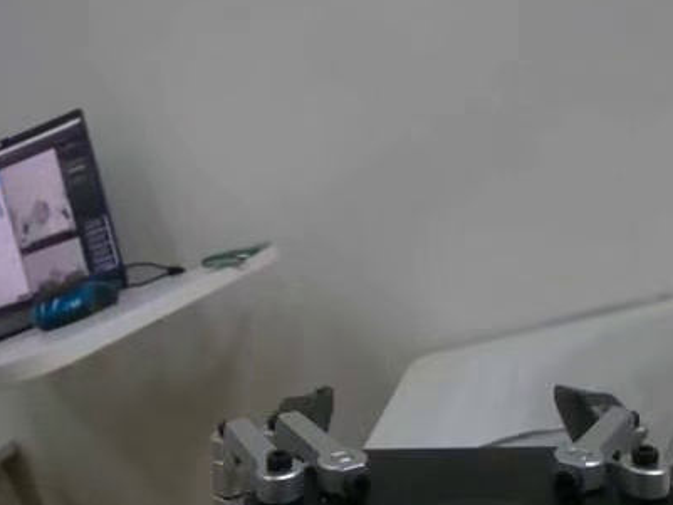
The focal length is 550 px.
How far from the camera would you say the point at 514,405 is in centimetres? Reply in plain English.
Roughly 51.4 centimeters.

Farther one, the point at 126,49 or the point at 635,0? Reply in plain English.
the point at 126,49

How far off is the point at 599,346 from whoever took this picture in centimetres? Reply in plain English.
I'd say 56.7 centimeters.

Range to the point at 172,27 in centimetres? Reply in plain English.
Its depth is about 81.1 centimeters.

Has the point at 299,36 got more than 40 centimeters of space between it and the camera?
yes

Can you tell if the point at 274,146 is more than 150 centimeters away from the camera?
no

